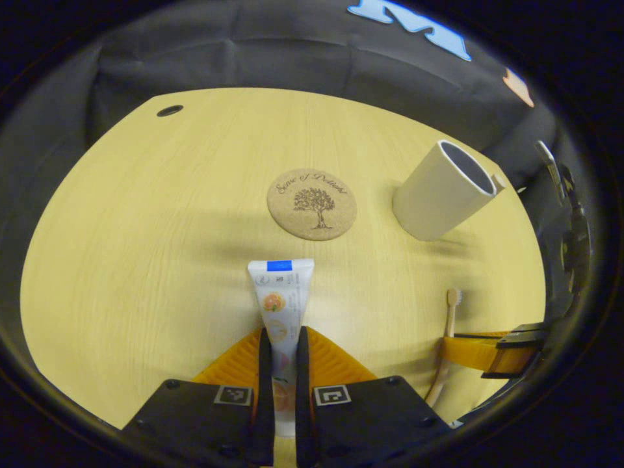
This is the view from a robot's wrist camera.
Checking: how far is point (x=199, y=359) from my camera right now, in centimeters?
12.7cm.
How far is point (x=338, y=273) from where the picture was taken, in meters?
0.198m.
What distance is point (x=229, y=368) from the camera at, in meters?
0.078m.
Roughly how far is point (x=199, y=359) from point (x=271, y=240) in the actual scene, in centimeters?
14.7cm.
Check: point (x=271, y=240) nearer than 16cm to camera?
Nope.
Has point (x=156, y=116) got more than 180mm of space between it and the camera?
Yep.
